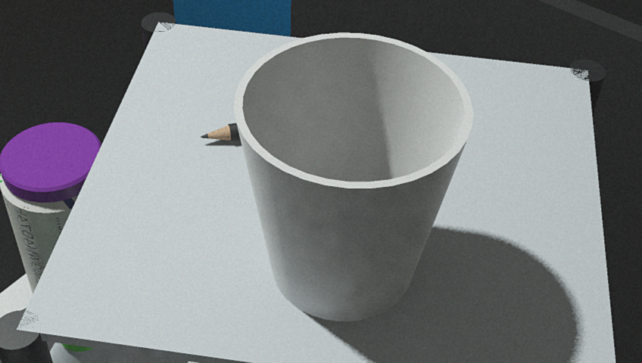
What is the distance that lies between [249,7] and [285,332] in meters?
1.874

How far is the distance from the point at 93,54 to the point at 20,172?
1716mm

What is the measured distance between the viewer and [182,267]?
39.5 cm

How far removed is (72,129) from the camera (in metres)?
0.693

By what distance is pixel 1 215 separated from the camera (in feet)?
6.306

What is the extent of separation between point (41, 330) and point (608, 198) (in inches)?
23.78

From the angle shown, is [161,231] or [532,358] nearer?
[532,358]

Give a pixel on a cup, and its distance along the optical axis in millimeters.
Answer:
[349,136], 391 millimeters

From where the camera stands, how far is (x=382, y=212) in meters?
0.318

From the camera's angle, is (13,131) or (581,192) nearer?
(581,192)

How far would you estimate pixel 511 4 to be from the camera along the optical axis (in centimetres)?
79.0

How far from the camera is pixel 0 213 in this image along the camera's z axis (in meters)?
1.925

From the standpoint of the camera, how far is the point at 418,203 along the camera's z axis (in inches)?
12.74

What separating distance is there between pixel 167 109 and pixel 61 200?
225mm

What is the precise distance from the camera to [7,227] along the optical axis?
6.231 feet

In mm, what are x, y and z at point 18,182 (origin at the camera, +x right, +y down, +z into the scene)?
(-212, 1, 653)

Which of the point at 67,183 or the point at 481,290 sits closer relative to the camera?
the point at 481,290

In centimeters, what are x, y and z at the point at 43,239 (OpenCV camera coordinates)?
(-20.3, 4.2, 68.1)
